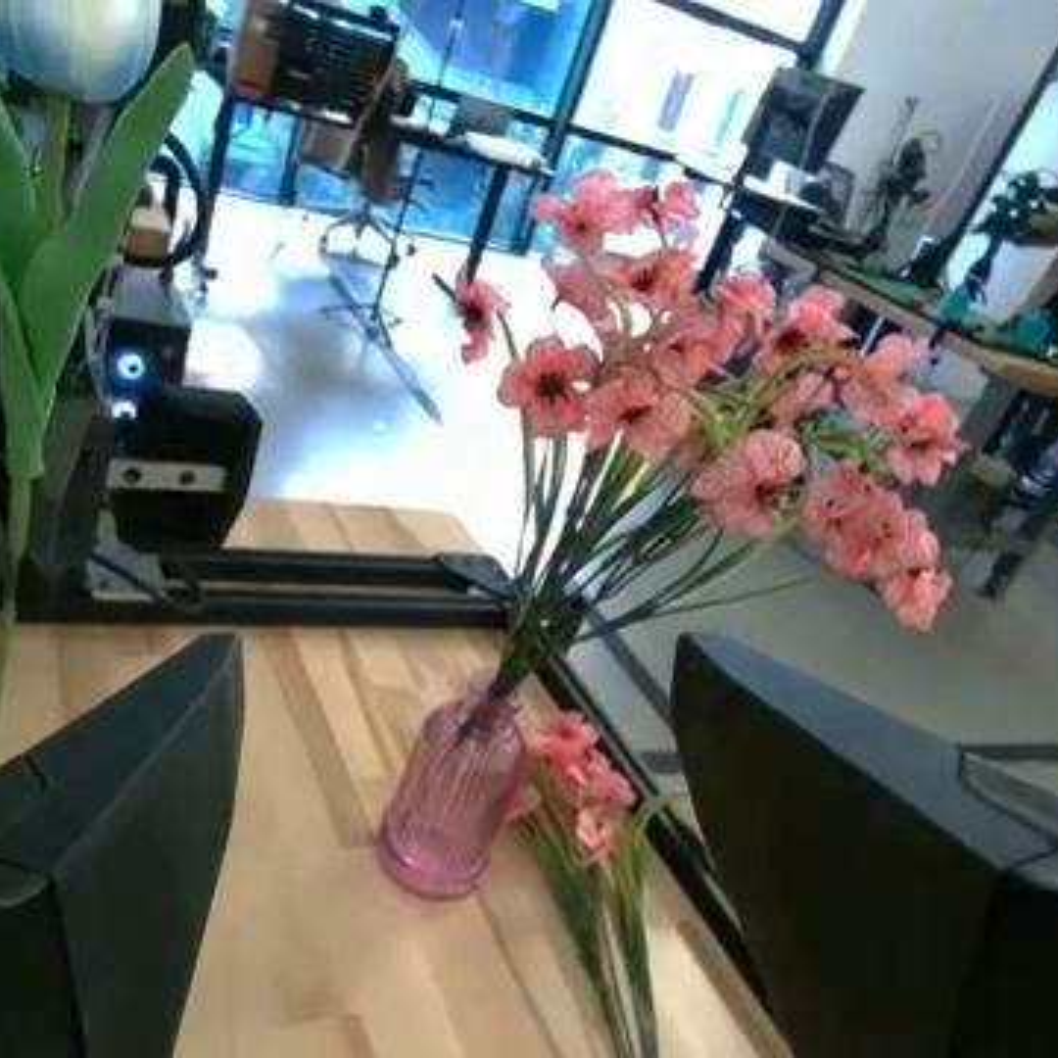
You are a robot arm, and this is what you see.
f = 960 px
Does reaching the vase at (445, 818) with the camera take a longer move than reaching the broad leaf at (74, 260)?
yes
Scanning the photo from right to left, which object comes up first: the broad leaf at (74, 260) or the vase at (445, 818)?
the vase
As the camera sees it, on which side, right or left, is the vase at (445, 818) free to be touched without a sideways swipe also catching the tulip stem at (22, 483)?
right
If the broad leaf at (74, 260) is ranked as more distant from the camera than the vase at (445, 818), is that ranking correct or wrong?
wrong
